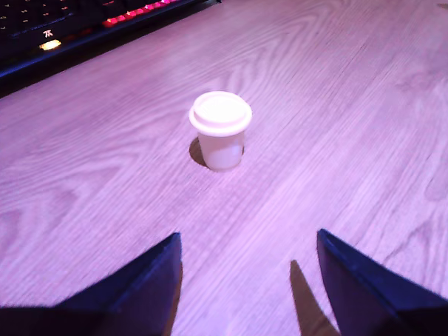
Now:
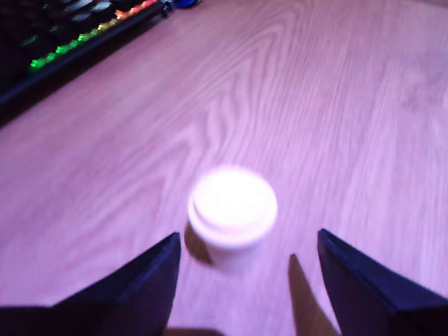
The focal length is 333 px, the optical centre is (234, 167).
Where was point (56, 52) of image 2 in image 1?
[127, 14]
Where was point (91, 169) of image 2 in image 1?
[135, 97]
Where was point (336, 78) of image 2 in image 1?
[346, 60]
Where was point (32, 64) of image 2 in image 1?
[108, 20]
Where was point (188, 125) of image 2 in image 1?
[214, 79]
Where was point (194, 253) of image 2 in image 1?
[192, 157]
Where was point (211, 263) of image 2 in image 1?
[204, 162]
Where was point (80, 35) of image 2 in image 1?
[147, 5]
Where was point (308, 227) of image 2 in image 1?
[283, 154]
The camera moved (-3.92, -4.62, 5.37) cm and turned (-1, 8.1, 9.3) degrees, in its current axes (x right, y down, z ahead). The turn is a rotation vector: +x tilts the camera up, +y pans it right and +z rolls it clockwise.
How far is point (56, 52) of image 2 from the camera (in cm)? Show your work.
Same point in image 1: (127, 14)
Lens distortion: small
Without the rotation = (127, 14) rotated by (1, -8.1, -9.3) degrees = (45, 22)
Shift in y = 22 - 52 = -30 px
Pixels from centre = 22 - 167 = -145 px
Depth = (focal length * move down - pixels from centre * move ahead) / shift = (333 * (-4.62) - (-145) * 5.37) / (-30) = (-1538.46 - (-778.65)) / (-30) = -759.81 / (-30) = 25.3 cm
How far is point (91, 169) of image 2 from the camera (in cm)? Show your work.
Same point in image 1: (135, 97)
Lens distortion: small
Without the rotation = (135, 97) rotated by (1, -8.1, -9.3) degrees = (69, 109)
Shift in y = 109 - 169 = -60 px
Pixels from centre = 109 - 167 = -58 px
Depth = (focal length * move down - pixels from centre * move ahead) / shift = (333 * (-4.62) - (-58) * 5.37) / (-60) = (-1538.46 - (-311.46)) / (-60) = -1227 / (-60) = 20.4 cm
